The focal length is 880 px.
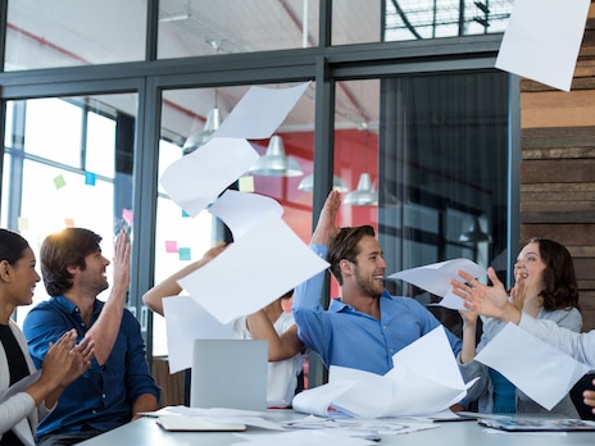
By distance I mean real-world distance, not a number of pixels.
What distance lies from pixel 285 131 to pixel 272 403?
2.28m

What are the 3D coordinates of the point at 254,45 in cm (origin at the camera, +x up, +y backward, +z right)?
(87, -433, -21)

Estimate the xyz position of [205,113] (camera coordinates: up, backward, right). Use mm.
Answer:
(556, -4496, -464)

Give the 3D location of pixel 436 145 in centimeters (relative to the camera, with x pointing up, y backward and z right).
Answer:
(35, -399, 63)

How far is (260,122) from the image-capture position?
7.21 feet

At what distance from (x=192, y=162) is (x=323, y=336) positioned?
3.12 ft

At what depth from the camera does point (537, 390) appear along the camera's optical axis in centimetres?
209

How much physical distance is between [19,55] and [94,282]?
7.12ft

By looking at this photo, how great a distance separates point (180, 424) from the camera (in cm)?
186

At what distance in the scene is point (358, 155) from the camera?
415 cm

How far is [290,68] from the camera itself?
423 cm

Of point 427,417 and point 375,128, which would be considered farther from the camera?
point 375,128

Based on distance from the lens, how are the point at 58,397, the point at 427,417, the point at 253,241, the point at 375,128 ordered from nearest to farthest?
the point at 253,241
the point at 427,417
the point at 58,397
the point at 375,128

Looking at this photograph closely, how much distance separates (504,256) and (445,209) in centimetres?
35

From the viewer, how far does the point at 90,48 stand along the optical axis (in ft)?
15.3

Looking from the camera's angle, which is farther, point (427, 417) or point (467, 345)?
point (467, 345)

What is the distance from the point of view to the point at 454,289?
2424 millimetres

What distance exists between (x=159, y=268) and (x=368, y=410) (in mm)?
2482

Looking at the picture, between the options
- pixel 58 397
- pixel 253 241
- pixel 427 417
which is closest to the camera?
pixel 253 241

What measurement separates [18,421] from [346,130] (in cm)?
225

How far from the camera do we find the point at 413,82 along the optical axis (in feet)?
13.4

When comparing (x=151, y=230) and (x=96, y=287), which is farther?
(x=151, y=230)

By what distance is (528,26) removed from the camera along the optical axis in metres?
1.82
